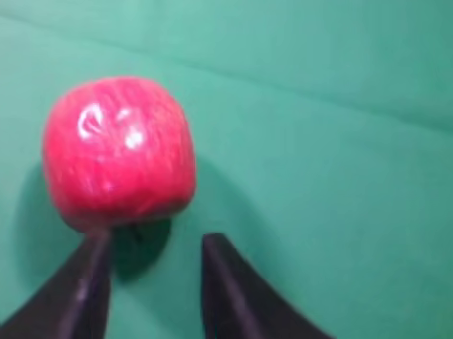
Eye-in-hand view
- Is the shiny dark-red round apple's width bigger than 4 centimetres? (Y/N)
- Y
